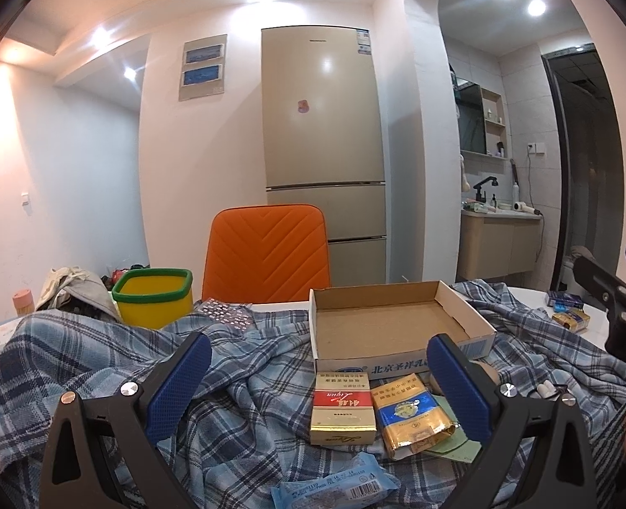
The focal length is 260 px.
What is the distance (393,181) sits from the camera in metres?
1.54

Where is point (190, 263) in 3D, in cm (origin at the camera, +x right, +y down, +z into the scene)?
(-82.3, 6.0, 158.6)

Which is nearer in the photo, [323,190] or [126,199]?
[323,190]

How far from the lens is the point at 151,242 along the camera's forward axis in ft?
4.96

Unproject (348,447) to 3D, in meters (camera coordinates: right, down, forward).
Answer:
(0.030, 0.164, 0.173)

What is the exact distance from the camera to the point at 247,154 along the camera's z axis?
1453mm

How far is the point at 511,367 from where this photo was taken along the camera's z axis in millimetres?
236

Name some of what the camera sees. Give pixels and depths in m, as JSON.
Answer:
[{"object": "plaid shirt", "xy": [243, 382], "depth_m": 0.248}, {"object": "cardboard box", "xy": [386, 328], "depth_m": 0.370}]

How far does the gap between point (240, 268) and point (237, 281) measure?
38mm

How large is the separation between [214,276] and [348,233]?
2.024ft

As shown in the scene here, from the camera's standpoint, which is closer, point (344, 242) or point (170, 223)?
point (344, 242)

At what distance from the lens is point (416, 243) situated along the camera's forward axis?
1334 millimetres

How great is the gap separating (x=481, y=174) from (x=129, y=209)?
3.83m

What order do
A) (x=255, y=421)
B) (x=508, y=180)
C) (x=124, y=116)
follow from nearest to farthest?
(x=255, y=421) < (x=508, y=180) < (x=124, y=116)

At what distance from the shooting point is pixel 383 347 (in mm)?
324

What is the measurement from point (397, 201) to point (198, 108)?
1408mm

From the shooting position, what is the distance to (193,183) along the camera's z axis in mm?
1457

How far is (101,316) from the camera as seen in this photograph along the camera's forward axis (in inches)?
11.83
